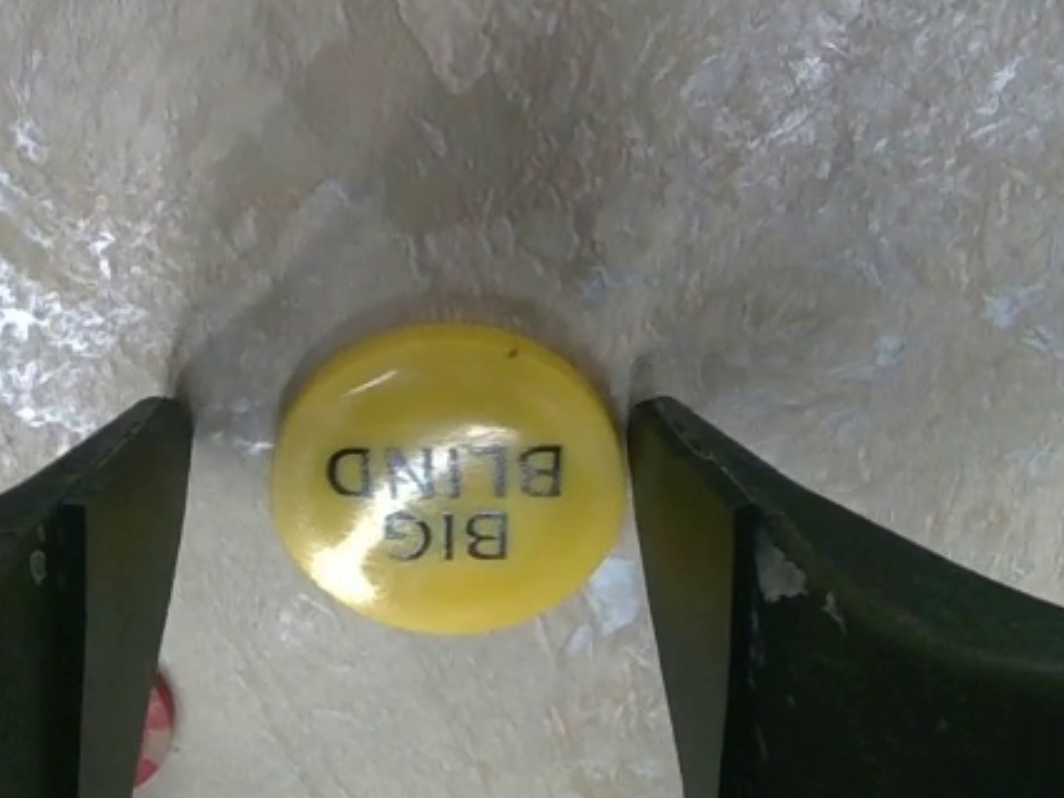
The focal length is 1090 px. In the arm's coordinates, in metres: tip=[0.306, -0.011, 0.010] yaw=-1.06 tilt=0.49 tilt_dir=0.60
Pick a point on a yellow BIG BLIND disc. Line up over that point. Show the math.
Yellow BIG BLIND disc: at (447, 455)
Where the gripper would land: (407, 420)
Error right in the picture ≈ 0.006 m
Error up in the picture ≈ -0.002 m
Picture right, in the arm's axes = (cos(yaw), sin(yaw)) = (cos(-1.06), sin(-1.06)) = (0.489, -0.872)
Picture up, in the arm's axes = (-sin(yaw), cos(yaw)) = (0.872, 0.489)
Move = error right · picture right + error up · picture up = 0.006 · (0.489, -0.872) + (-0.002) · (0.872, 0.489) = (0.001, -0.006) m
Target = tip + move = (0.306, -0.011) + (0.001, -0.006) = (0.307, -0.017) m
Length of the move = √(0.001² + (-0.006)²) = 0.006 m
Lined up to begin with (within 0.02 m)? 0.006 < 0.02, so yes
